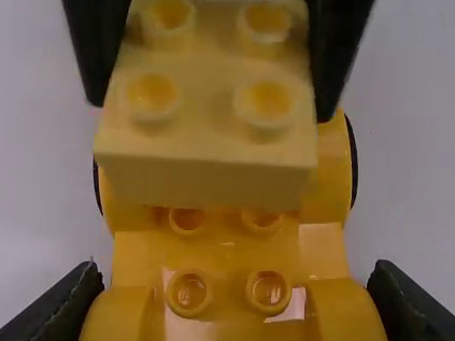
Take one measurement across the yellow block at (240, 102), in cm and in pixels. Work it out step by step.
Real span ≈ 3.5 cm
Edges: (106, 95), (313, 106)
Span in the image = √((313 − 106)² + (106 − 95)²) = 207 px
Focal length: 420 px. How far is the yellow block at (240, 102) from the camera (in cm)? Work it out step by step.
Depth = focal length × real span ÷ span in the image = 420 × 3.5 ÷ 207 = 7.1 cm
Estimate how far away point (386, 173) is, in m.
0.119
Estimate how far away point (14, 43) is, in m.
0.148
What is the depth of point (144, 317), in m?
0.079
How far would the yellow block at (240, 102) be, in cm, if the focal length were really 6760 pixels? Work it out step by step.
Depth = focal length × real span ÷ span in the image = 6760 × 3.5 ÷ 207 = 114.3 cm
